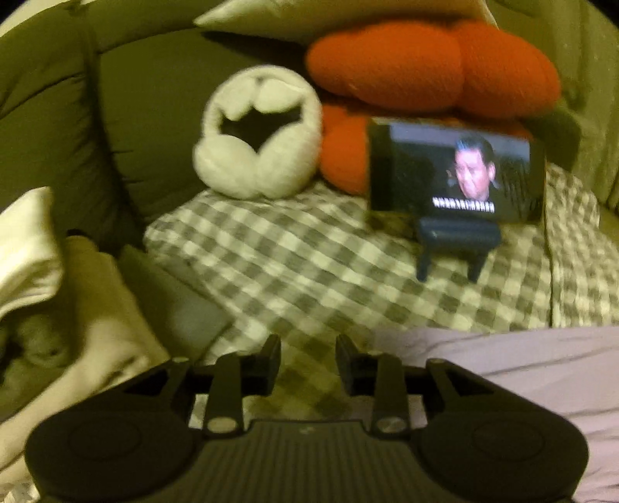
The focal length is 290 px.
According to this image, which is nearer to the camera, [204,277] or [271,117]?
[204,277]

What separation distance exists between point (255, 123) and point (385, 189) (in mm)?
213

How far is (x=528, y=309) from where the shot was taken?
20.3cm

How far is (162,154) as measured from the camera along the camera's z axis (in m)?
0.343

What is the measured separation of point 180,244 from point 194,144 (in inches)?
5.99

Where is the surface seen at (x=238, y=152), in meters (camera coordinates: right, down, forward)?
(-0.080, -0.143, 0.317)

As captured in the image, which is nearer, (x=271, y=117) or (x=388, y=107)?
(x=388, y=107)

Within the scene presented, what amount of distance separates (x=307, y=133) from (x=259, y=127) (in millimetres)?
76

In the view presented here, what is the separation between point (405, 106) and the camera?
264mm

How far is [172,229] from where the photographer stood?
1.080ft

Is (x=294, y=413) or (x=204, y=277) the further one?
(x=204, y=277)

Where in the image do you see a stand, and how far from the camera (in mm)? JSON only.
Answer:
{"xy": [459, 236], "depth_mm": 203}

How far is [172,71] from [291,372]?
42.2 cm

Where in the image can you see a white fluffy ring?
[259,131]

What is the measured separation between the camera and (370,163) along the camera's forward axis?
209mm

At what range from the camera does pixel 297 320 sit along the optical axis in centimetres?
23.3

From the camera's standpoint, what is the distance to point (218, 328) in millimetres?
218

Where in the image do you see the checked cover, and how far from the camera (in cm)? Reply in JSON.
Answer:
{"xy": [309, 271], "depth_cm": 26.5}

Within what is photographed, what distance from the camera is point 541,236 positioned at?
25.9 centimetres

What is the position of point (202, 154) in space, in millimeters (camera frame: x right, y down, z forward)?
(-122, -140, 306)
